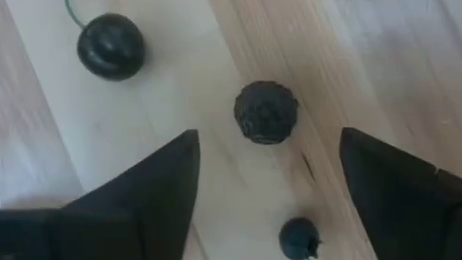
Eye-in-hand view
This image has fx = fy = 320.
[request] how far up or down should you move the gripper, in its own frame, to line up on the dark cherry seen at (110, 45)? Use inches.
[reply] 1.1 in up
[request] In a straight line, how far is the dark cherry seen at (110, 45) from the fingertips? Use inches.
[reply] 2.7 in
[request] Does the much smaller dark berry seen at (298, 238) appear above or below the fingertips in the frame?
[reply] below
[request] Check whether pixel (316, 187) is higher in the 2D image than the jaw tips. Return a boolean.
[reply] false
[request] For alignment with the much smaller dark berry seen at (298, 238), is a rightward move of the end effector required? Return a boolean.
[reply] true
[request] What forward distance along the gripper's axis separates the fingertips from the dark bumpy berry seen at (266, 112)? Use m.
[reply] 0.007 m
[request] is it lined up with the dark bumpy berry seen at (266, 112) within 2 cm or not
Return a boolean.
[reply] true
